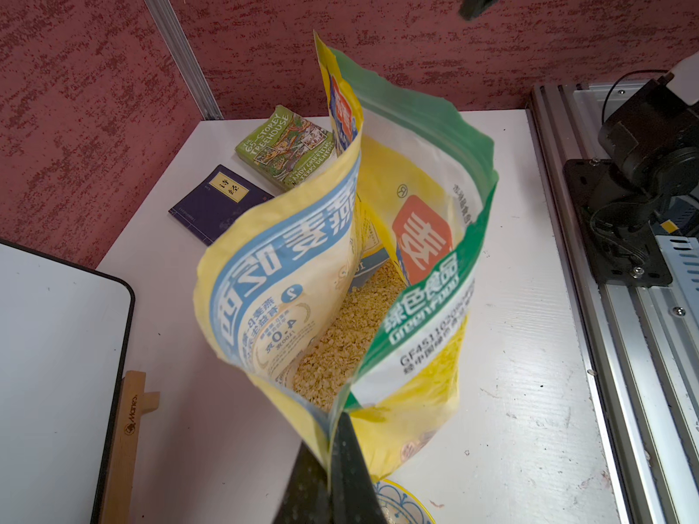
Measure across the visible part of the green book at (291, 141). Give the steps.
Physical span ≈ 13.4 cm
Edge pixels: (261, 172), (311, 123)
Apparent span = √((311 - 261)² + (172 - 123)²) = 70 px
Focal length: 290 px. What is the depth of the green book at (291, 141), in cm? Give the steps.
Depth = focal length · physical span / apparent span = 290 · 13.4 / 70 = 55.5 cm
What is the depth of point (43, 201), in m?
0.442
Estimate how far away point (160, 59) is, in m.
0.622
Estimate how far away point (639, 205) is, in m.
0.331
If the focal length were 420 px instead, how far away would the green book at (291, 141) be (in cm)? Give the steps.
Depth = focal length · physical span / apparent span = 420 · 13.4 / 70 = 80.4 cm
